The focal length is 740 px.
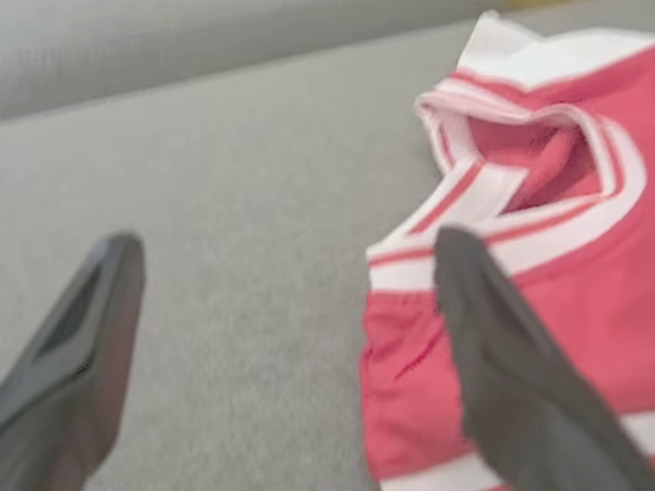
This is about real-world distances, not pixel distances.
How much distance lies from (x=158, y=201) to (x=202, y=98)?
0.11m

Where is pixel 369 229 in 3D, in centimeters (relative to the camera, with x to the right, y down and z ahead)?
(1.6, -0.7, 29.0)

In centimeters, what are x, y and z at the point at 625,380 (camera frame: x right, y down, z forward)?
(6.7, 3.0, 17.3)

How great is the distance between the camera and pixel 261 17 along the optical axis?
614 mm

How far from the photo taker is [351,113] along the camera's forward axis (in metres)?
0.37

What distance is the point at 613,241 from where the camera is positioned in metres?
0.21

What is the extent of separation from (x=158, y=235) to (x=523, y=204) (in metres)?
0.14

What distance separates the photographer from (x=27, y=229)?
286 millimetres

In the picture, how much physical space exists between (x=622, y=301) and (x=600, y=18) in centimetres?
39.0

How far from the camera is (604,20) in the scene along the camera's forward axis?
0.52 m

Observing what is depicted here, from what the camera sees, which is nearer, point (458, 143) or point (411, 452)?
point (411, 452)

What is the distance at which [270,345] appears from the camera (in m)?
0.24

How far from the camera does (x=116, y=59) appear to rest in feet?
1.85

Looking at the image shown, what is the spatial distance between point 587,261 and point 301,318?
0.09 meters

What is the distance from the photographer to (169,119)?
367 mm

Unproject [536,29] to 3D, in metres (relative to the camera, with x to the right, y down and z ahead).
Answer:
(0.141, -0.147, 0.498)

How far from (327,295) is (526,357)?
0.18 metres

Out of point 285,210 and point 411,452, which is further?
point 285,210

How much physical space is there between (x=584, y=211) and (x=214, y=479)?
132 mm

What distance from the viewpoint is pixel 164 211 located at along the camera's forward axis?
0.976 feet
